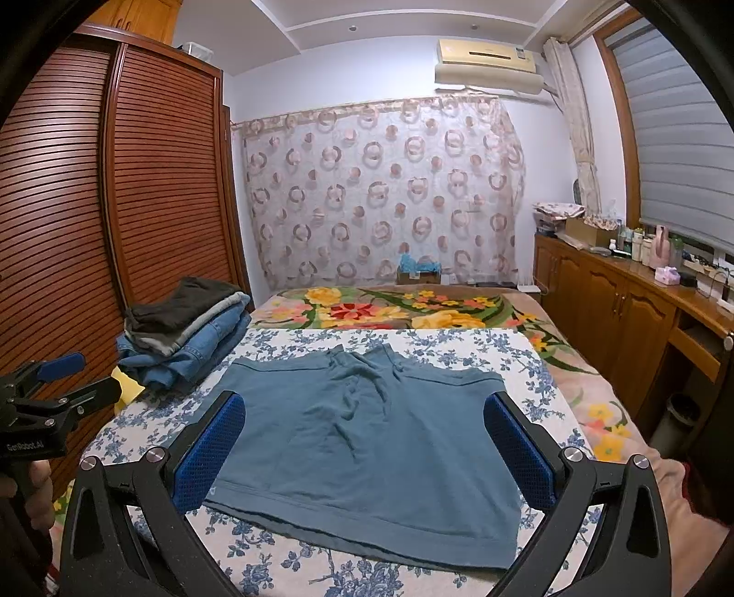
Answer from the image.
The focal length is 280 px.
lens-to-pixel column 379, row 313 distance:
1.4 m
camera range to pixel column 329, row 136:
1.9 m
pixel column 500, row 476 or pixel column 570, row 284 in front:
pixel column 500, row 476
